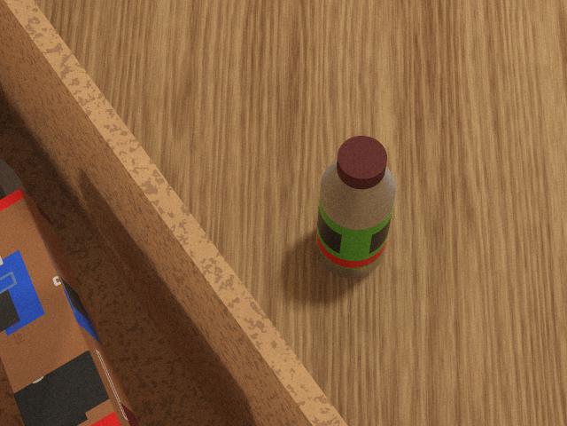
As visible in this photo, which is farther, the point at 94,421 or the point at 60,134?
the point at 60,134

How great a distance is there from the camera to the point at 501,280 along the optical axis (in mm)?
878

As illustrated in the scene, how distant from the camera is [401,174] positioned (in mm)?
915

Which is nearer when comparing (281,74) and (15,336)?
(15,336)

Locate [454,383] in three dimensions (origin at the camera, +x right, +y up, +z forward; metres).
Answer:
(0.112, -0.111, 0.844)

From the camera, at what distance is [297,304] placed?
86.8cm

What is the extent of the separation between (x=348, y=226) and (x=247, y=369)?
0.17 m

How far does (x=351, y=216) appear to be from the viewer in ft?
2.62

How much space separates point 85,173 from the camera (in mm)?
778

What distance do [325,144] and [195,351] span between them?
0.713 ft

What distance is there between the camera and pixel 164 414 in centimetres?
82.9

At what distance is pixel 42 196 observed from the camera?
89.9 cm

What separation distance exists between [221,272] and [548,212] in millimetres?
343

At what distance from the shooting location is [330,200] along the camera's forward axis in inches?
31.57

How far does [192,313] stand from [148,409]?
0.456ft

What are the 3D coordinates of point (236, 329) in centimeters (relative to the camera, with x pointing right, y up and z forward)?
(-2.3, -5.7, 63.5)

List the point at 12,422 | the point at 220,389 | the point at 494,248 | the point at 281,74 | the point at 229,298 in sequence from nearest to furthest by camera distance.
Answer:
the point at 229,298 < the point at 220,389 < the point at 12,422 < the point at 494,248 < the point at 281,74

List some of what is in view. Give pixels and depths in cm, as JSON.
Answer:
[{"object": "bottle", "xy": [355, 209], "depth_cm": 79.5}]
